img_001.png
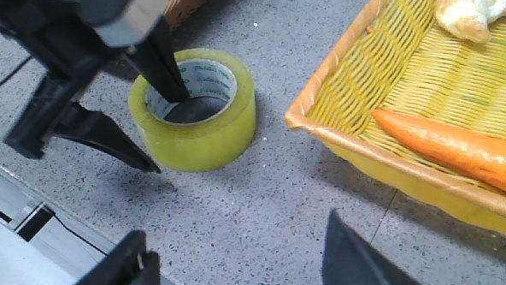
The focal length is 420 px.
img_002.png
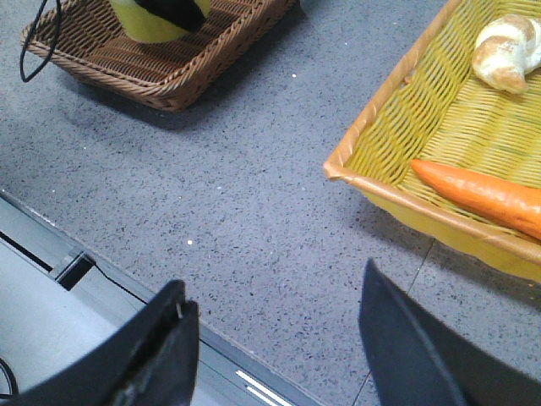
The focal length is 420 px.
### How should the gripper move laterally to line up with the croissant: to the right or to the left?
right

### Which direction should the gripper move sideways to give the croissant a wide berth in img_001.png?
left

